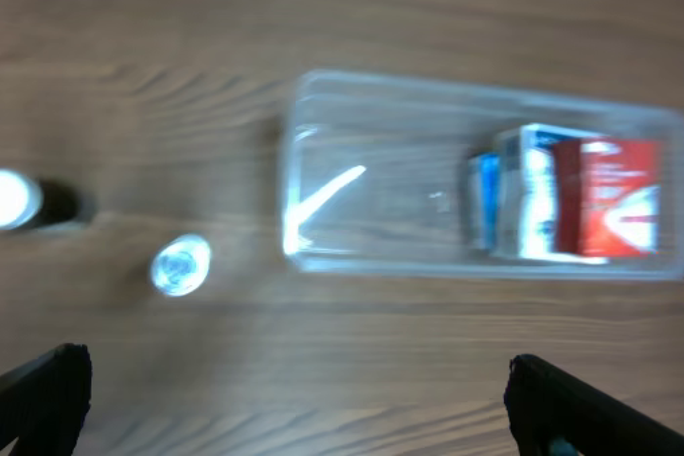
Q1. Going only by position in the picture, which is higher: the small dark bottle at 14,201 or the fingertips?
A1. the small dark bottle at 14,201

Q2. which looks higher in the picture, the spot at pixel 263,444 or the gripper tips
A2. the gripper tips

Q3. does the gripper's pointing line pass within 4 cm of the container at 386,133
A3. no

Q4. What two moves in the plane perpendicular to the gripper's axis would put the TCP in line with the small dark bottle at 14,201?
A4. left 15.0 cm; down 2.2 cm

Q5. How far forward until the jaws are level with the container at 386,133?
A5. approx. 31.8 cm

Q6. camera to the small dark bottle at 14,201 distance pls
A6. approx. 23.0 cm

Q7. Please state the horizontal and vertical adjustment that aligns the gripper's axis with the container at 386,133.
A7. right 8.1 cm; down 3.6 cm

